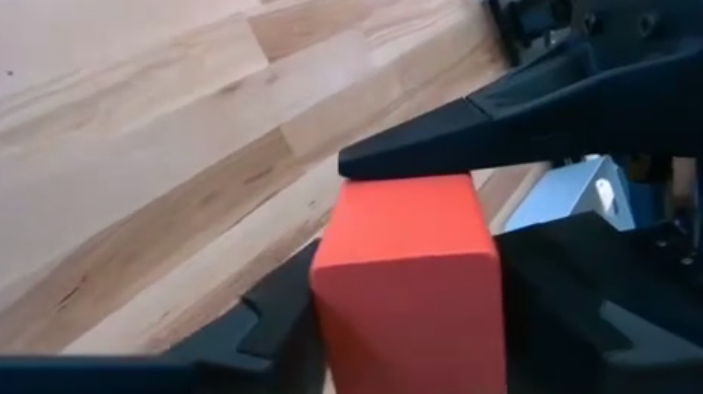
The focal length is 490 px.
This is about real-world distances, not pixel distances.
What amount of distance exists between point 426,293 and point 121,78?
0.29 m

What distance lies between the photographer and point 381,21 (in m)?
0.48

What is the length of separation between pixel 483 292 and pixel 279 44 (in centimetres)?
35.4

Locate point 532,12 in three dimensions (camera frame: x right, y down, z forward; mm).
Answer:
(234, -238, 613)

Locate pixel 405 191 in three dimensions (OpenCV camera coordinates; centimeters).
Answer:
(1.1, -0.1, 10.2)

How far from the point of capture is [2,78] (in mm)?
263

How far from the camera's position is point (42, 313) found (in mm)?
265

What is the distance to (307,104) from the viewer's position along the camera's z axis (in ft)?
1.32

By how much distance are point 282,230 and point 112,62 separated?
0.531ft

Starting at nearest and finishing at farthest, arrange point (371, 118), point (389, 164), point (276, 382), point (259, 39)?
point (276, 382) → point (389, 164) → point (259, 39) → point (371, 118)

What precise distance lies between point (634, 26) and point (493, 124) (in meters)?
0.04

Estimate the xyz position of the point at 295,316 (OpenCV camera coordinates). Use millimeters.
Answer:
(-8, 17, 70)

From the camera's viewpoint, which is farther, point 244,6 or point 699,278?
point 244,6

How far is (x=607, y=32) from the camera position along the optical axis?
4.22 inches

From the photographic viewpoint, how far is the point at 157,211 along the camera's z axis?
1.023ft

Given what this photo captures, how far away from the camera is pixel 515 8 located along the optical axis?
2.031ft

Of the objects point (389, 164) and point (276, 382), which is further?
point (389, 164)

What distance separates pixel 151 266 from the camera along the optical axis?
1.002ft

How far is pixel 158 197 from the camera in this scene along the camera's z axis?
1.028 ft

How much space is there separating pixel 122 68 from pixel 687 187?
12.03 inches

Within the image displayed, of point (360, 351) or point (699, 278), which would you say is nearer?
point (360, 351)

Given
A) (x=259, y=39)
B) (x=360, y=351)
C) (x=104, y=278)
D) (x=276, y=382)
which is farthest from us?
(x=259, y=39)
